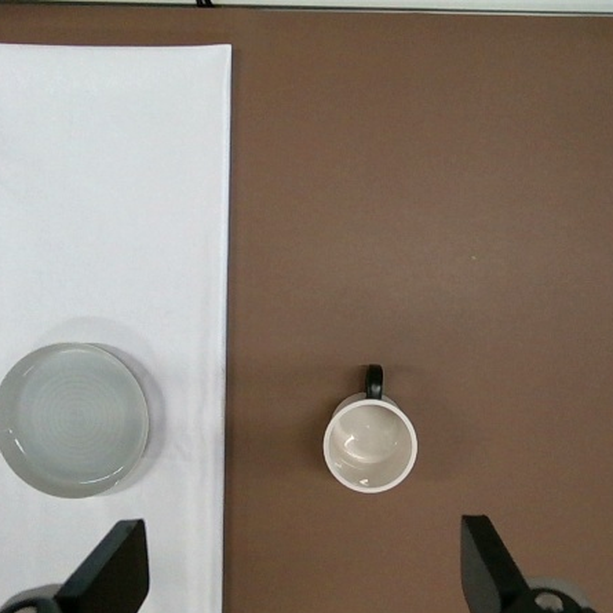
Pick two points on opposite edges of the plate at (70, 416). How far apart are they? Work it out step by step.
Actual span ~ 17.8 cm
Edge pixels: (70, 343), (70, 496)
Span in pixels = 496 - 343 = 153 px
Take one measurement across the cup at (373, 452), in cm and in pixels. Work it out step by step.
Actual span ~ 9.9 cm
Edge pixels: (345, 400), (392, 486)
Span in pixels = sqrt((392 - 345)**2 + (486 - 400)**2) = 98 px
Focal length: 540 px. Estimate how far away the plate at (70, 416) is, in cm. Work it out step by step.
Distance from the camera = focal length * actual span / span in pixels = 540 * 17.8 / 153 = 62.8 cm
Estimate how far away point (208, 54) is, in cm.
60.5
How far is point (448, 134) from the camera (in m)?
0.599
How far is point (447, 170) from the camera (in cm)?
60.1
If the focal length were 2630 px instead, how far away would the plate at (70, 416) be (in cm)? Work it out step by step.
Distance from the camera = focal length * actual span / span in pixels = 2630 * 17.8 / 153 = 306.0 cm
